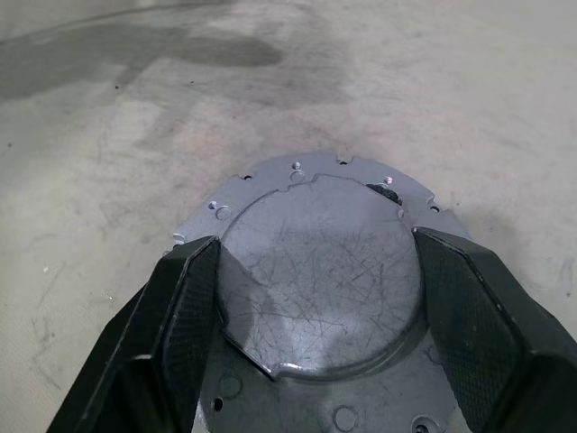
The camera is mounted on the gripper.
Is the grey lid at pixel (320, 289) in excess of 20 cm from the lens? Return a boolean.
False
Point (71, 238) — depth, in cm? Number only.
14.7
what depth is point (107, 115) at
Answer in cm. Number only.
18.9
Which has the larger depth value, point (571, 111) or point (481, 256)?
point (571, 111)
Which is the more faraway one, point (38, 29) or point (59, 305)?
point (38, 29)
